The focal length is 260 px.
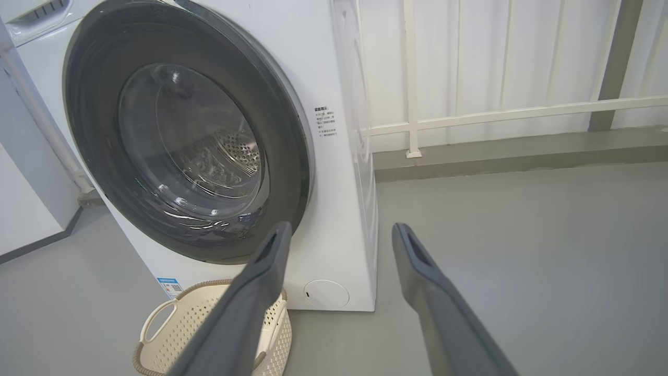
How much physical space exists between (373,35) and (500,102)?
608 mm

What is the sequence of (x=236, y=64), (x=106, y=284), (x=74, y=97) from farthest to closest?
(x=106, y=284), (x=74, y=97), (x=236, y=64)

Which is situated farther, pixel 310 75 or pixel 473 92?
pixel 473 92

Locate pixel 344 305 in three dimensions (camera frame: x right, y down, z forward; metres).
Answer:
(0.022, 0.259, 0.559)

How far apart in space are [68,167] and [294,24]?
73.41 inches

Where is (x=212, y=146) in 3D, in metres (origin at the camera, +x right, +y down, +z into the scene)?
(-0.228, -0.078, 0.473)

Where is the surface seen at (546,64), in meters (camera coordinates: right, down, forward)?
(0.846, -0.495, 0.979)

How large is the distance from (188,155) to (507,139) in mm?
1318

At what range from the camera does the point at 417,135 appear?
1.142m

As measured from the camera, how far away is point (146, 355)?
0.464 m

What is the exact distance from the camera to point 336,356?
508 mm

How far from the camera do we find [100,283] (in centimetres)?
85.0

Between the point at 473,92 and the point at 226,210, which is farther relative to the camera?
the point at 473,92

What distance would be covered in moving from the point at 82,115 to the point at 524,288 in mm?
962

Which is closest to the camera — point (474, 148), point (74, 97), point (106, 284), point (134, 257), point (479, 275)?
point (74, 97)

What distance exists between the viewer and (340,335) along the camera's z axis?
1.794ft

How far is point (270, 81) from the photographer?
1.100ft

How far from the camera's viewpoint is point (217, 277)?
59.3 cm

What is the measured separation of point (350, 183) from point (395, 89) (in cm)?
81.9

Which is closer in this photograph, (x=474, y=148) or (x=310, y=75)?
(x=310, y=75)

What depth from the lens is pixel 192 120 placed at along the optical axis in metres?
0.452

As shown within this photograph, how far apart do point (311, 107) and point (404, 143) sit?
89.6 cm

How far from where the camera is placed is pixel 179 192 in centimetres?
53.0
